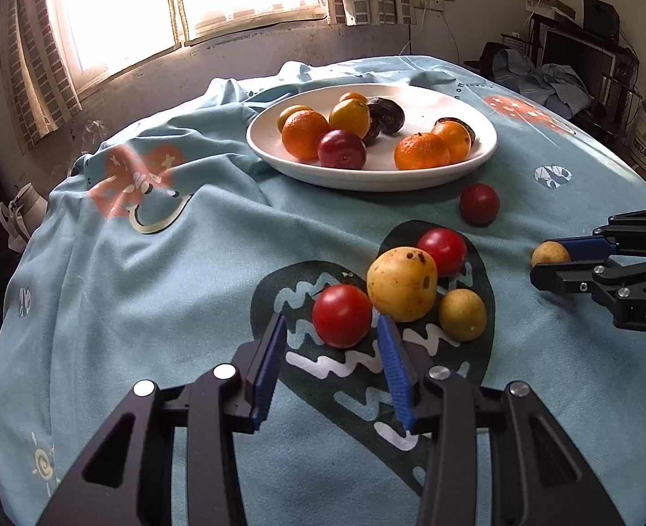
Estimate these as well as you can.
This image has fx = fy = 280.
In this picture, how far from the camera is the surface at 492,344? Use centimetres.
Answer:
13 cm.
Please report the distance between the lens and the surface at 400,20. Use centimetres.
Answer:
68 cm.
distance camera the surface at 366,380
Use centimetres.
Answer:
13 cm.
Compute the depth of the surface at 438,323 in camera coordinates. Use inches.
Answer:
6 in.
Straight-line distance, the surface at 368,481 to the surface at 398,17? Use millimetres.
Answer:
1150 mm.
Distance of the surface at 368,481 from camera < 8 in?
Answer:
Yep.
